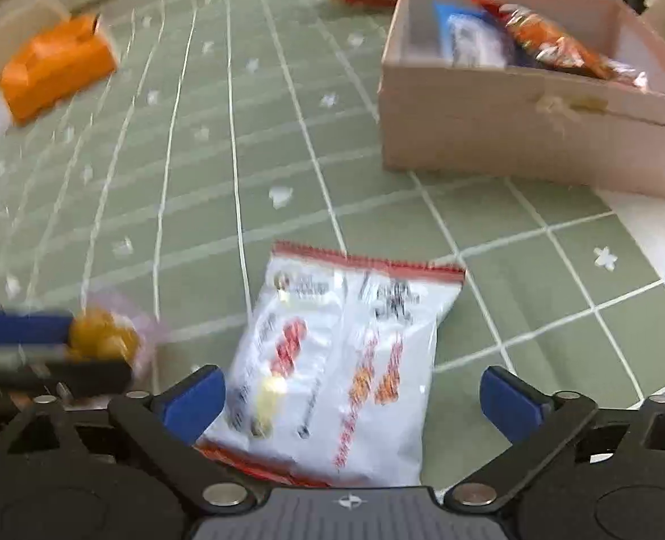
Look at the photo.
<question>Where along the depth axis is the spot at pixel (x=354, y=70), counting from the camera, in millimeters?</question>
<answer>approx. 320mm</answer>
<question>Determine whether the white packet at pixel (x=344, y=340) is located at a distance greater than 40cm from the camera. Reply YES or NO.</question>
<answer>NO</answer>
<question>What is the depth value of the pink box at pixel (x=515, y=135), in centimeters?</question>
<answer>approx. 19.6cm</answer>
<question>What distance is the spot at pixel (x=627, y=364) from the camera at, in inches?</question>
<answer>approx. 5.7in</answer>
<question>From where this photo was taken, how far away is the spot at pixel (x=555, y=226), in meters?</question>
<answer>approx. 0.193m</answer>
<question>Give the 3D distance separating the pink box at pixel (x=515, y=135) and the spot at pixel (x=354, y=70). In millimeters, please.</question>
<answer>approx. 174mm</answer>
